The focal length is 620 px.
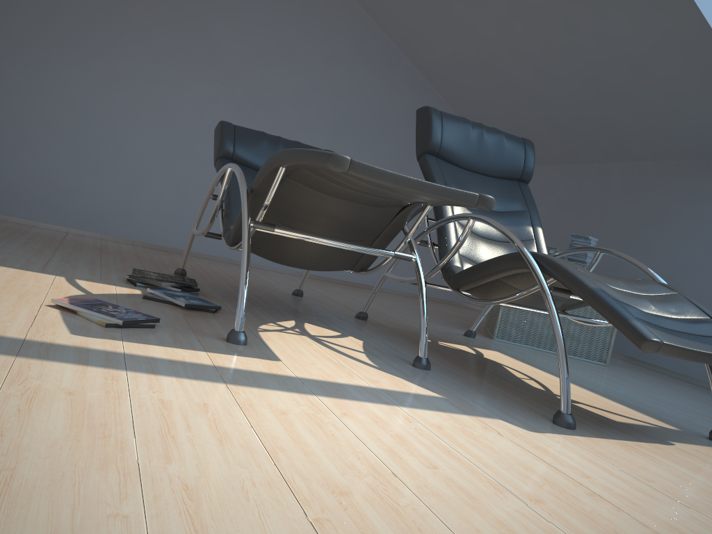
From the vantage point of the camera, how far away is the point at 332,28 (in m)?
5.50

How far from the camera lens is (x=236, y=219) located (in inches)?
106

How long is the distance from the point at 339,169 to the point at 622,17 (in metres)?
2.71

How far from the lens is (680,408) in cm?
290

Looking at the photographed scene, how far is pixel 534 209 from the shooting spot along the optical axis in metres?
3.43

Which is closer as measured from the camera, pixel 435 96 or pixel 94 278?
pixel 94 278

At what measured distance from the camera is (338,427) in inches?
58.0

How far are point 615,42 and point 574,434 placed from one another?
9.57 feet

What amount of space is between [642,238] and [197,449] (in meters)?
4.26

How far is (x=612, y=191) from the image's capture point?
4.96 meters

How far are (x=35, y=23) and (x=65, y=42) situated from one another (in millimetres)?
227

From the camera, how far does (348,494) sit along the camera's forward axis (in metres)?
1.10

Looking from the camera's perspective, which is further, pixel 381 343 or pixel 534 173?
pixel 534 173

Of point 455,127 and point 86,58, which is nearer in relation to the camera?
point 455,127

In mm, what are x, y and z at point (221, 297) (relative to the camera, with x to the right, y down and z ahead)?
(-702, 158, 3218)

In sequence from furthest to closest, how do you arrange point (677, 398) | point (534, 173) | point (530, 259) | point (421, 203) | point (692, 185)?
1. point (534, 173)
2. point (692, 185)
3. point (677, 398)
4. point (421, 203)
5. point (530, 259)

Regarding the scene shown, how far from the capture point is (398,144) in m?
5.88

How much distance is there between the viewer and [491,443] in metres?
1.63

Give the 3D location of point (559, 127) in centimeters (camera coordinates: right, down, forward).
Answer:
(168, -115, 510)

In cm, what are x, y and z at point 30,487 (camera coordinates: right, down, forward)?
(-47, 32, 88)

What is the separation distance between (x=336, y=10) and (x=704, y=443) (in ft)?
15.1

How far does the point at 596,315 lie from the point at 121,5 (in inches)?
166

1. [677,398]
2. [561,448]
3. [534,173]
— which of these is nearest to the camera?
[561,448]
